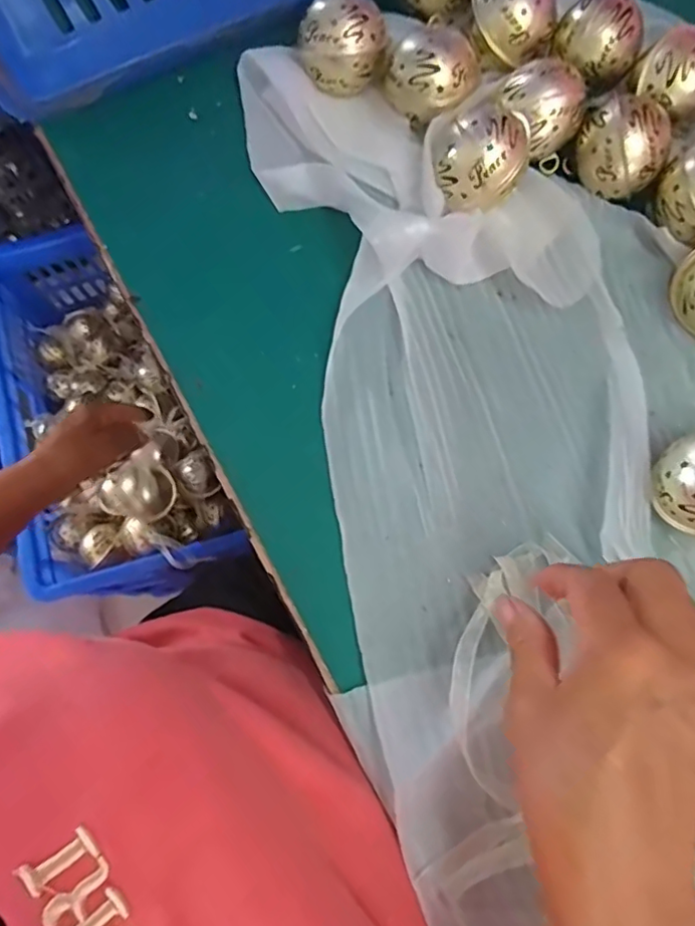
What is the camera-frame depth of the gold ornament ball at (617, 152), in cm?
34.6
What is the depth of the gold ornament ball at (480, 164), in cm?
33.8
